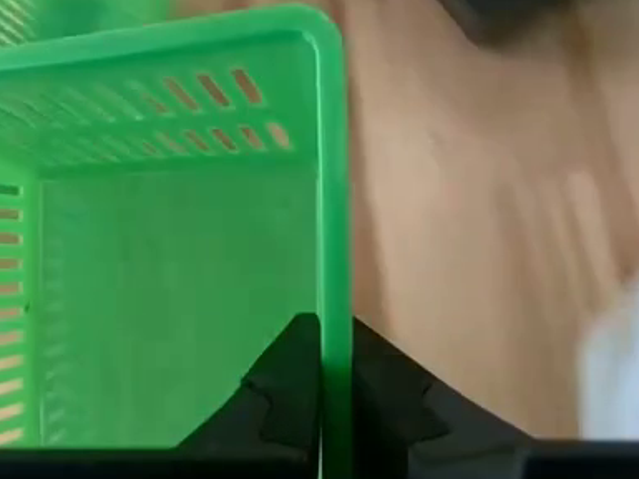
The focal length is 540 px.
What's the z-distance of the point at 377,337 from the camera? Round it.
Answer:
9 centimeters
Which is nearer in depth, the point at 98,395 or the point at 536,153?
Answer:
the point at 98,395
Looking at this photo, what's the depth of the green basket at 77,259? Round it.
Answer:
18 centimeters
In this image, which is closer: the point at 526,130 or the point at 241,224?
Answer:
the point at 241,224
Depth estimate for the point at 540,332, please. Round it.
Answer:
22 centimeters
Estimate how far from the lens the point at 565,358 is. Round it.
Answer:
22 centimeters
how far the point at 98,395 from the point at 241,224
Round it.
Answer:
7 centimeters
Tell me how far it is between the green basket at 77,259 and the point at 536,153. Round it.
Answer:
19 centimeters
